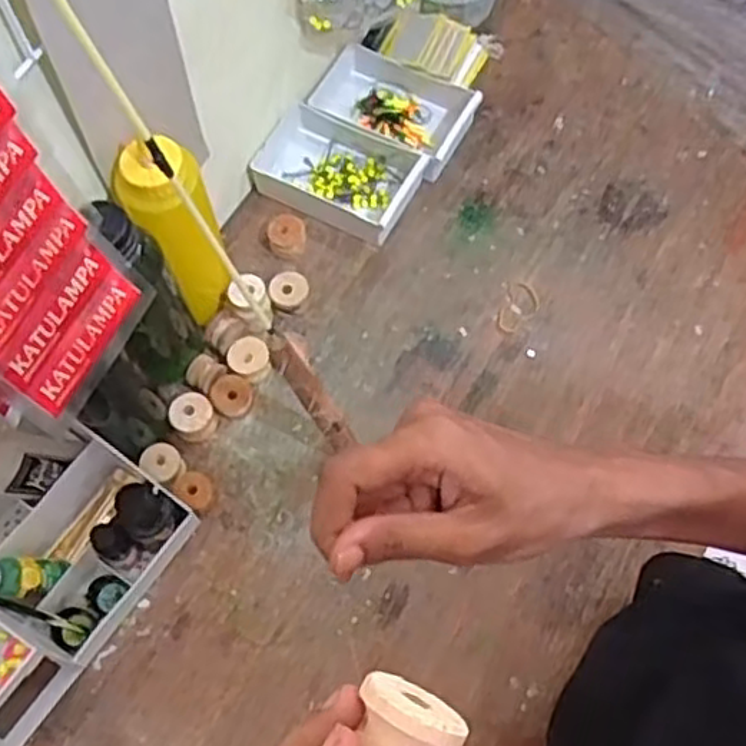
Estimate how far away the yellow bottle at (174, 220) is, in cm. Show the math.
Opposite edges: (120, 146), (223, 302)
True size ≈ 14.4 cm
Size in the image = √((223 − 120)² + (302 − 146)²) = 187 px
Focal length ≈ 860 px
Distance from the camera = focal length × true size / size in the image = 860 × 14.4 / 187 = 66.2 cm
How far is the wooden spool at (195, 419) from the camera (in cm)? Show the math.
Opposite edges: (166, 417), (217, 417)
True size ≈ 4.2 cm
Size in the image = 217 − 166 = 51 px
Distance from the camera = focal length × true size / size in the image = 860 × 4.2 / 51 = 70.8 cm
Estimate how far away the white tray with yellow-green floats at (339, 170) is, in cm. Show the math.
Opposite edges: (265, 141), (410, 204)
True size ≈ 14.3 cm
Size in the image = √((410 − 265)² + (204 − 141)²) = 158 px
Distance from the camera = focal length × true size / size in the image = 860 × 14.3 / 158 = 77.8 cm
